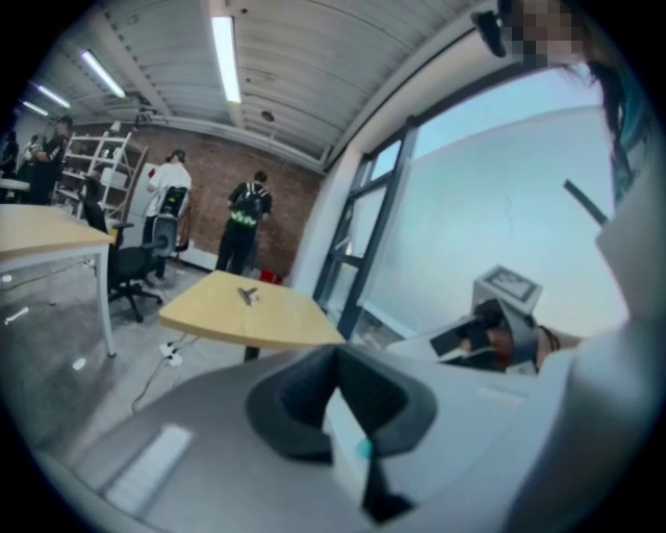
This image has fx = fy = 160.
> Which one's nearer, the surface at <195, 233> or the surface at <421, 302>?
the surface at <421, 302>
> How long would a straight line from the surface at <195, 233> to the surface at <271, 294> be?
approx. 2.85 m
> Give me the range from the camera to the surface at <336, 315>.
approx. 1.83 m
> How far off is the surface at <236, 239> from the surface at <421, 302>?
approx. 2.08 m
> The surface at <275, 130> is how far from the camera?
approx. 2.17 m
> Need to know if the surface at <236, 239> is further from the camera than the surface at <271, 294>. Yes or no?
yes
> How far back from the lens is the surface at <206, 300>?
approx. 0.49 m
